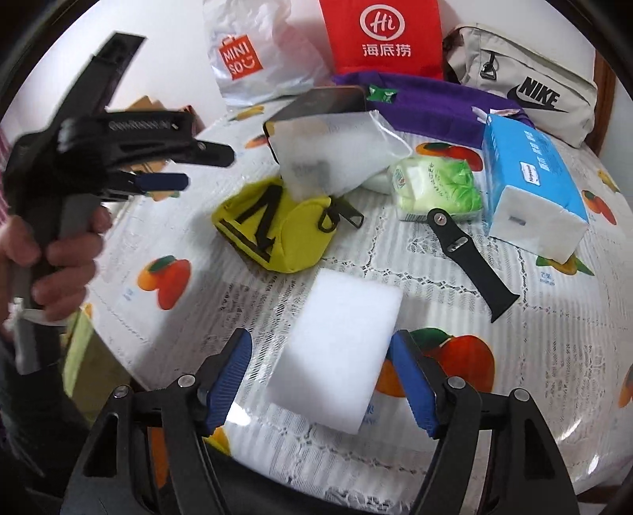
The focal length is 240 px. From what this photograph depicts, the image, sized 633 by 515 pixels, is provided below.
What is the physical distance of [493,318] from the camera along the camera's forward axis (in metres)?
0.131

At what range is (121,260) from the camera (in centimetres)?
23.6

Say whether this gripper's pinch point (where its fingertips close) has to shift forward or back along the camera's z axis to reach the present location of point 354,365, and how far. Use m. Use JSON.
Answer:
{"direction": "back", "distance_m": 0.021}

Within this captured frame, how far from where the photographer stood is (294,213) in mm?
163

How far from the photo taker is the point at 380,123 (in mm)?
189

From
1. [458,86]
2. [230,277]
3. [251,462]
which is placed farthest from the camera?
[458,86]

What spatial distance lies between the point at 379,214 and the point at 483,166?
0.157 metres

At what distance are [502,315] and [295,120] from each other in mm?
237

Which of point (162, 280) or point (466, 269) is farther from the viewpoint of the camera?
point (162, 280)

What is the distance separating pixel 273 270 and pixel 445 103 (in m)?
0.412

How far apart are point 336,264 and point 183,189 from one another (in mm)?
170

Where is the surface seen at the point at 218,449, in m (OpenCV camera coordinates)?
(-0.068, 0.118, 0.116)

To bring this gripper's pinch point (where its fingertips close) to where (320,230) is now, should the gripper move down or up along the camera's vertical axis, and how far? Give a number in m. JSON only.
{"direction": "up", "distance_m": 0.064}

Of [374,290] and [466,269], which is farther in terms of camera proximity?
[466,269]

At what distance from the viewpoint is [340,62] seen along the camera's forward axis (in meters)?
0.373

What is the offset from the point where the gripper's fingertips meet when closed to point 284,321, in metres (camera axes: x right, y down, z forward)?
(-0.026, -0.002, 0.030)

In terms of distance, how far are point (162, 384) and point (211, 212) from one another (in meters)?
0.181

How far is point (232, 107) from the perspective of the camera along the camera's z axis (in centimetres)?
46.1

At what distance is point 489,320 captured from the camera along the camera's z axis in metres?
0.132

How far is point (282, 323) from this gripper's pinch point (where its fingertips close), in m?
0.041

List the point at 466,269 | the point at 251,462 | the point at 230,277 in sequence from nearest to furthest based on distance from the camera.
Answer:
the point at 251,462
the point at 466,269
the point at 230,277

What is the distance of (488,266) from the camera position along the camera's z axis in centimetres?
14.8

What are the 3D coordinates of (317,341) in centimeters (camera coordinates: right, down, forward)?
(-0.2, 3.6, 11.8)

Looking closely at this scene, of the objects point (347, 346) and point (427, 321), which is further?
point (427, 321)

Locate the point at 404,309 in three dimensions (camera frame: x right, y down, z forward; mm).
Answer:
(53, 26, 149)

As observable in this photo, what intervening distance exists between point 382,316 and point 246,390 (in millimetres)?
97

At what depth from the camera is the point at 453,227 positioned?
16.4 cm
